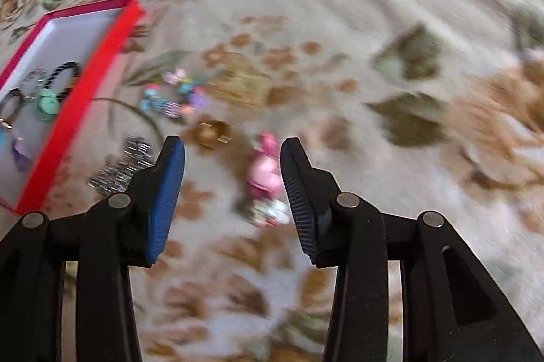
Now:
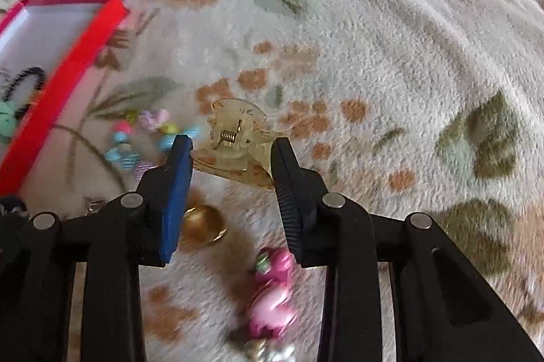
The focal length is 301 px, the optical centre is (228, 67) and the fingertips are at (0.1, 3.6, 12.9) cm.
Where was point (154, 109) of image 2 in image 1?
[174, 69]
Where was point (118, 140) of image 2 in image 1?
[148, 95]
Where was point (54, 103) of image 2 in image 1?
[91, 83]
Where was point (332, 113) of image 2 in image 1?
[296, 52]
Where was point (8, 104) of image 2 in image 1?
[50, 90]
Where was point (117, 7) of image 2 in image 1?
[134, 9]
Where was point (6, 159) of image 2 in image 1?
[54, 129]
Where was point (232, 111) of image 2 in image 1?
[228, 61]
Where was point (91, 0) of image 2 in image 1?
[111, 6]
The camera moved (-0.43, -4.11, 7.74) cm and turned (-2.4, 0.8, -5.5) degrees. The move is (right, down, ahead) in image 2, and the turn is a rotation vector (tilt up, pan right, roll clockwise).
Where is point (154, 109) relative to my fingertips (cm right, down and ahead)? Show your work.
Same point in image 1: (174, 69)
Lens distortion: small
Without the rotation = (174, 69) rotated by (2.4, -0.8, 5.5) degrees = (170, 51)
Parallax in y = 51 - 109 = -58 px
Pixels from centre = 51 - 67 = -16 px
Depth = (focal length · move down - pixels from centre · move ahead) / parallax = (301 · (-4.11) - (-16) · 7.74) / (-58) = (-1237.11 - (-123.84)) / (-58) = -1113.27 / (-58) = 19.2 cm
Right of the camera ≈ -4.9 cm
Down from the camera ≈ 2.8 cm
From the fingertips = (right, down, depth) - fingertips = (-4.9, 2.8, 19.2) - (0.1, 3.6, 12.9) = (-5.0, -0.8, 6.3) cm
If I closed now, would that point be between the fingertips? no
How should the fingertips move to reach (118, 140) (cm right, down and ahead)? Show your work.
Same point in image 1: (148, 95)
Lens distortion: small
Without the rotation = (148, 95) rotated by (2.4, -0.8, 5.5) degrees = (142, 74)
Parallax in y = 74 - 140 = -66 px
Pixels from centre = 74 - 67 = 7 px
Depth = (focal length · move down - pixels from centre · move ahead) / parallax = (301 · (-4.11) - 7 · 7.74) / (-66) = (-1237.11 - 54.18) / (-66) = -1291.29 / (-66) = 19.6 cm
Right of the camera ≈ -7.7 cm
Down from the camera ≈ 5.1 cm
From the fingertips = (right, down, depth) - fingertips = (-7.7, 5.1, 19.6) - (0.1, 3.6, 12.9) = (-7.8, 1.5, 6.7) cm
If I closed now, would that point be between the fingertips? no
